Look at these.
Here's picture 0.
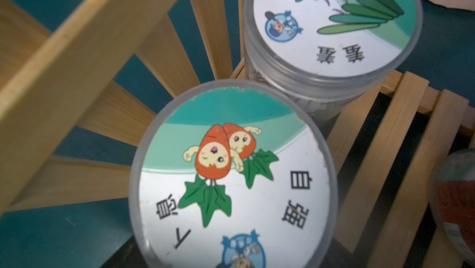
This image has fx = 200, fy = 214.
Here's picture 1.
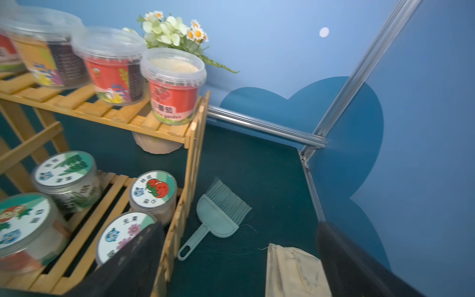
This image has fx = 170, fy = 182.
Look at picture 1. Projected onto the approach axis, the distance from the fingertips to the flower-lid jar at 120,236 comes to 10.7 cm.
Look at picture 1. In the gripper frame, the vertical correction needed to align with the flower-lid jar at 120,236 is 15.7 cm down.
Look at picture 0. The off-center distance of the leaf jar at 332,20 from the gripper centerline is 4.7 cm right.
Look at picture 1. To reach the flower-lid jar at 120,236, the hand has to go left.
